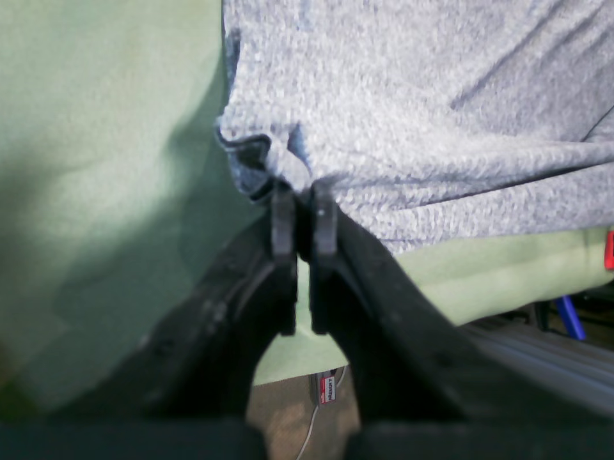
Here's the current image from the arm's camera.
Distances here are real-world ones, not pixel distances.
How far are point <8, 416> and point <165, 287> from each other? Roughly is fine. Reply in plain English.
Just about 74 mm.
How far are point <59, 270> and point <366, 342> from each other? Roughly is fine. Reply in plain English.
Just about 127 mm.
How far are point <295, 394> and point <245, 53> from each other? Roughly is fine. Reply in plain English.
Just about 1051 mm.
